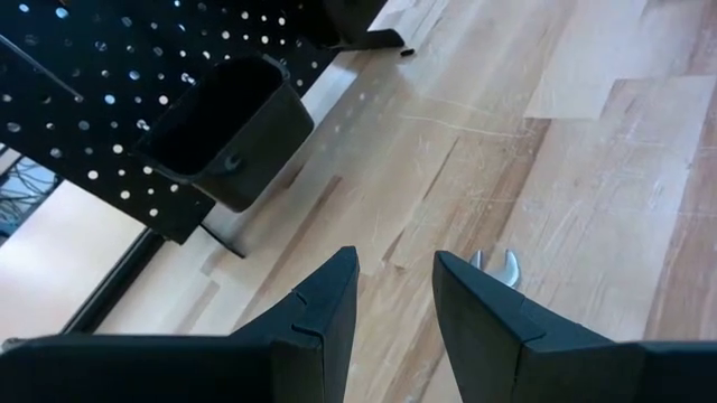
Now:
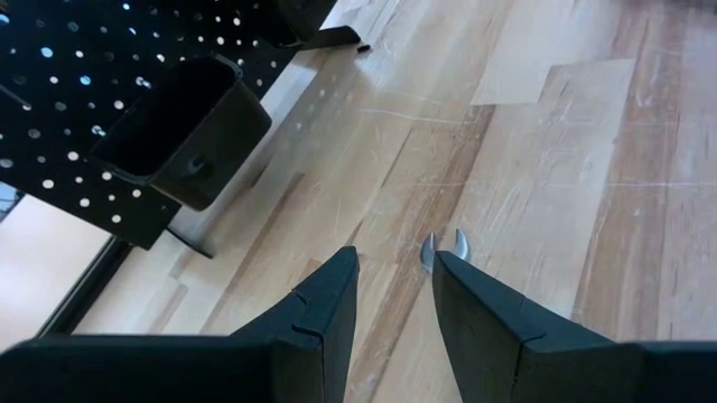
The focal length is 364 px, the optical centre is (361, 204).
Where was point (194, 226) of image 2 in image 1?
[227, 224]
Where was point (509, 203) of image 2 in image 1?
[565, 225]
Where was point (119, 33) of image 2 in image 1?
[169, 29]
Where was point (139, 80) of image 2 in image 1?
[184, 76]
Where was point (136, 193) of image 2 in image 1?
[173, 187]
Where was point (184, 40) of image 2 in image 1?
[229, 39]
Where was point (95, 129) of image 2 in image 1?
[140, 123]
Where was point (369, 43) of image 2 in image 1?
[413, 47]
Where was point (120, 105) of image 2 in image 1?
[165, 101]
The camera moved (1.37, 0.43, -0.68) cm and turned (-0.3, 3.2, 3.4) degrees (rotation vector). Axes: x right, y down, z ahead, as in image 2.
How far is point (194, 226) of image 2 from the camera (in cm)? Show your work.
Same point in image 1: (227, 224)
Lens distortion: small
Without the rotation = (227, 224) rotated by (0.3, -3.2, -3.4) degrees = (205, 231)
Parallax in x = 205 - 194 = 11 px
Pixels from centre = 205 - 361 = -156 px
Depth = (focal length * move right - pixels from centre * move ahead) / parallax = (364 * 1.37 - (-156) * (-0.68)) / 11 = (498.68 - 106.08) / 11 = 392.6 / 11 = 35.7 cm
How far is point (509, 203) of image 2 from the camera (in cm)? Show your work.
Same point in image 1: (565, 225)
Lens distortion: small
Without the rotation = (565, 225) rotated by (0.3, -3.2, -3.4) degrees = (540, 211)
Parallax in x = 540 - 509 = 31 px
Pixels from centre = 540 - 361 = 179 px
Depth = (focal length * move right - pixels from centre * move ahead) / parallax = (364 * 1.37 - 179 * (-0.68)) / 31 = (498.68 - (-121.72)) / 31 = 620.4 / 31 = 20.0 cm
